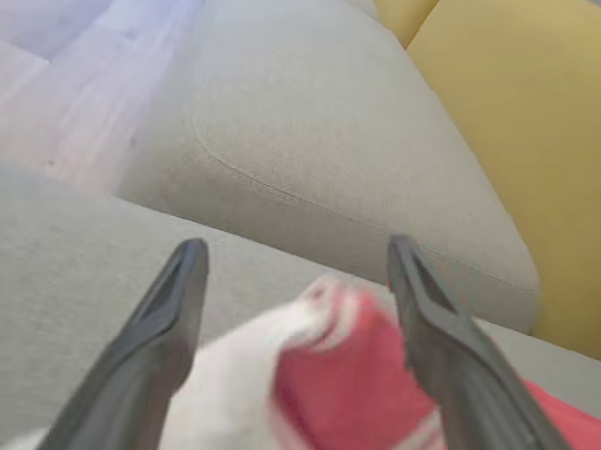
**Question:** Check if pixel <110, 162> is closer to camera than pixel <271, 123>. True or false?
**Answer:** false

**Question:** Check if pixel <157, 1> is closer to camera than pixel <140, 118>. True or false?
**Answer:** false

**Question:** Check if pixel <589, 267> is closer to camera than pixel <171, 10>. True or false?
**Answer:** true

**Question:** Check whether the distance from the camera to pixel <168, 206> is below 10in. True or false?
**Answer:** false

